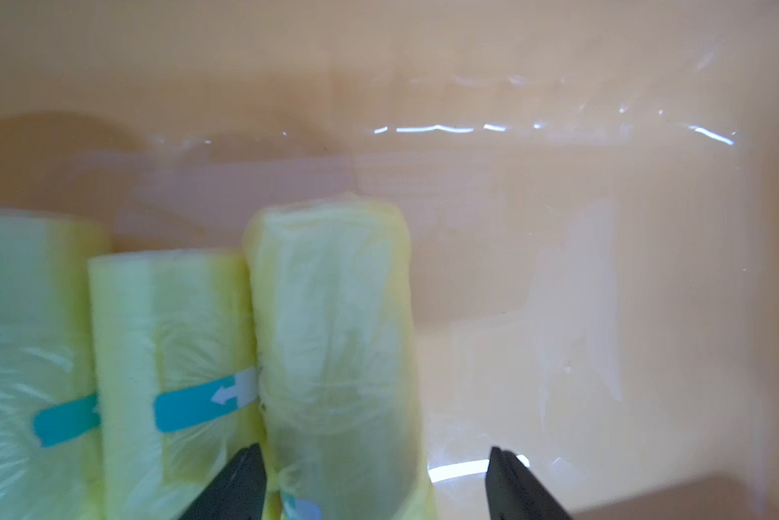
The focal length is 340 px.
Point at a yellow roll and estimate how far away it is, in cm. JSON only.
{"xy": [327, 252], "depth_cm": 9.1}
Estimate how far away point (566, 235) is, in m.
0.153
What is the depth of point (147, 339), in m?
0.086
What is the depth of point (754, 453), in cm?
17.0
